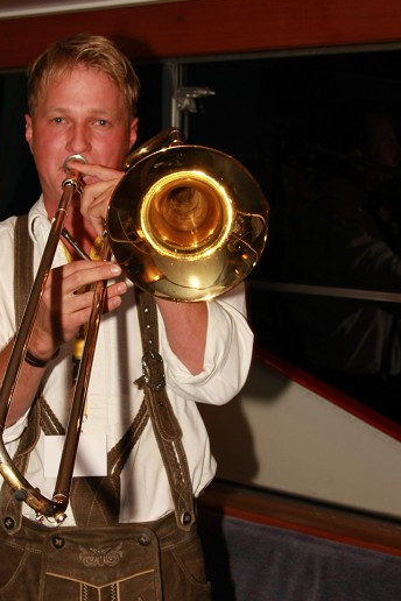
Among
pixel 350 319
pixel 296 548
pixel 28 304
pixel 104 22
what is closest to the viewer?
pixel 28 304

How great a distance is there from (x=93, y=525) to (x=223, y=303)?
0.58 meters

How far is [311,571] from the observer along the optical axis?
131 inches

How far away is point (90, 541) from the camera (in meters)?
2.13

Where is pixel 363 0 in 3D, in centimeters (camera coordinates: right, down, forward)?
(53, -99, 330)

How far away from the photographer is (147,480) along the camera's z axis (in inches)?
86.2

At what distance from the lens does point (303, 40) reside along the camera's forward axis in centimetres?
344

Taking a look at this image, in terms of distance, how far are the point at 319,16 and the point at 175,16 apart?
640mm

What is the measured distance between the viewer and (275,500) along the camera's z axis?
3.71 metres

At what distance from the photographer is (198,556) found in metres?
2.24

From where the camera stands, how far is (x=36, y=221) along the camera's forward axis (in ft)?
7.57

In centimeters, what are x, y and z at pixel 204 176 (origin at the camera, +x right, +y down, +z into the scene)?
(1, -27, 217)

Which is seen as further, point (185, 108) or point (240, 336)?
point (185, 108)

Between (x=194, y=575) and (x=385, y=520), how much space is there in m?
1.84

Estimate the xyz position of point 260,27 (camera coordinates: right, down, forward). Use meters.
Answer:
(0.21, -0.97, 3.54)

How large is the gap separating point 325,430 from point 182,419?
2.22 m

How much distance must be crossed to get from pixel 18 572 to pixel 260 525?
1.47 m

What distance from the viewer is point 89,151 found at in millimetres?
2196

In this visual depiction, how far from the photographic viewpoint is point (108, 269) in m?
1.93

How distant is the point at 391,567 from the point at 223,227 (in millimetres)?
1512

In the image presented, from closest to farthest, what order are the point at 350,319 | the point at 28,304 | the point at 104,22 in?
the point at 28,304, the point at 104,22, the point at 350,319

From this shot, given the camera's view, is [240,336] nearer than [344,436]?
Yes

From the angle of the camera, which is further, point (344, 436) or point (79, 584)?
point (344, 436)
